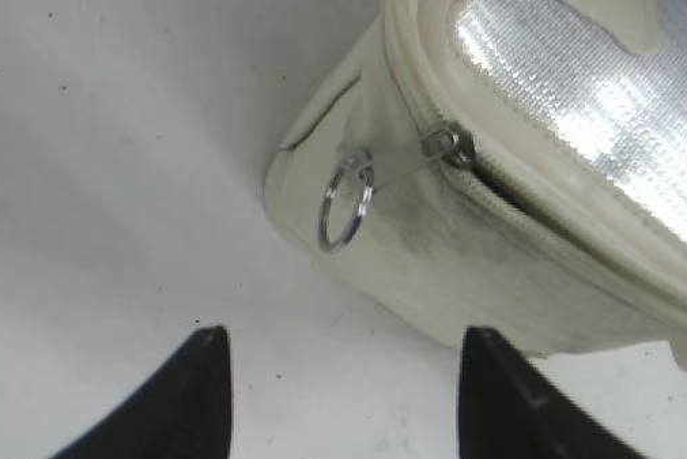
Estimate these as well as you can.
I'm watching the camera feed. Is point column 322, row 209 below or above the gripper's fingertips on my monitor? above
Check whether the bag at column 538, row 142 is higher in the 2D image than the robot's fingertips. yes
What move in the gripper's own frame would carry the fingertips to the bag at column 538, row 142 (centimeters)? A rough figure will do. 5 right, then 2 up, then 7 forward
